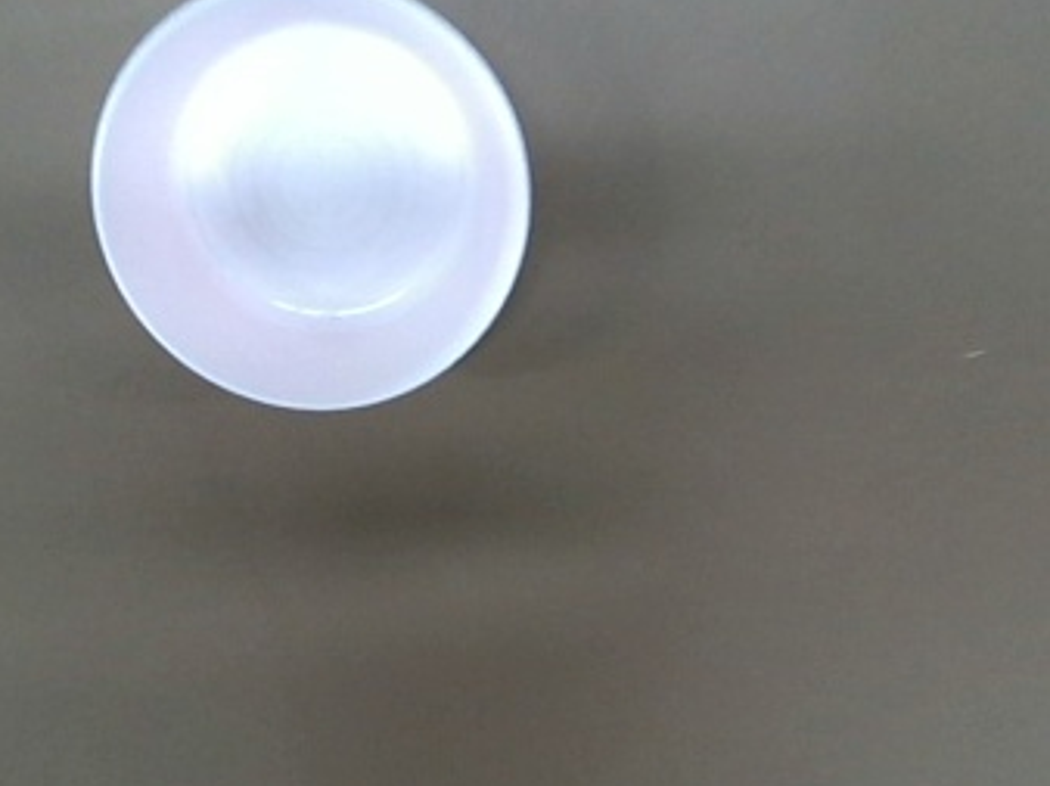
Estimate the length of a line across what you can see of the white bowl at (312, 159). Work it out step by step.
Actual size ≈ 13.2 cm
Edges: (94, 189), (526, 189)
Size in pixels = 526 − 94 = 432 px
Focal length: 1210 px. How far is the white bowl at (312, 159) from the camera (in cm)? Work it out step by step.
Distance = focal length × actual size / size in pixels = 1210 × 13.2 / 432 = 37.0 cm
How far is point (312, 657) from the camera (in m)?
0.442
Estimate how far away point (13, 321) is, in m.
0.393
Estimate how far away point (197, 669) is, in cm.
44.2
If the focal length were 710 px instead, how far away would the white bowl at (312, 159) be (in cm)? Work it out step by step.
Distance = focal length × actual size / size in pixels = 710 × 13.2 / 432 = 21.7 cm
